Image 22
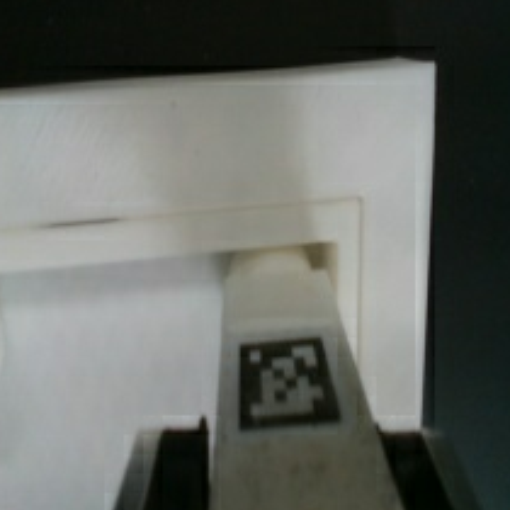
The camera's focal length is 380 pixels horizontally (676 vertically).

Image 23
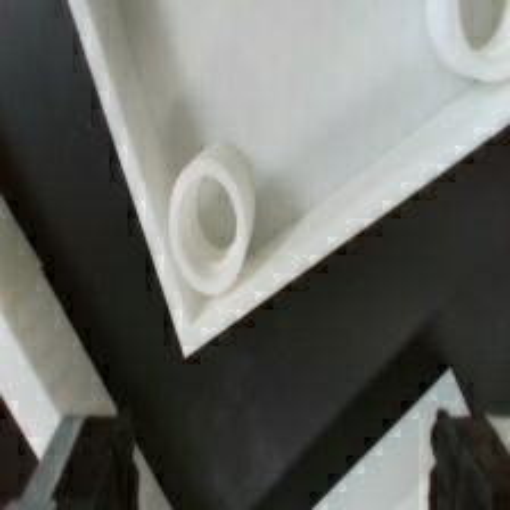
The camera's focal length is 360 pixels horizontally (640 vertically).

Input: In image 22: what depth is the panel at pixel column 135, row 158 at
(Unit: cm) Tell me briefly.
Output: Depth: 10.9 centimeters.
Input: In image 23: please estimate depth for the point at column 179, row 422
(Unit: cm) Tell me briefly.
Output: It's about 19.9 centimeters away.
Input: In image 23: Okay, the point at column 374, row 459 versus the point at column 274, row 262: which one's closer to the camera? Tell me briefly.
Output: The point at column 274, row 262, it seems.
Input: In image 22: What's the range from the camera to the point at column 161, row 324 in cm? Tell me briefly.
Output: Around 14.6 centimeters.
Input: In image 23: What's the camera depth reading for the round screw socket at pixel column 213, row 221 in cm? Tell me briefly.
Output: Approximately 17.5 centimeters.
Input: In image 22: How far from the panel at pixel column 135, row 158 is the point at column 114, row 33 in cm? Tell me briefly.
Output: Looks like 3.6 centimeters.
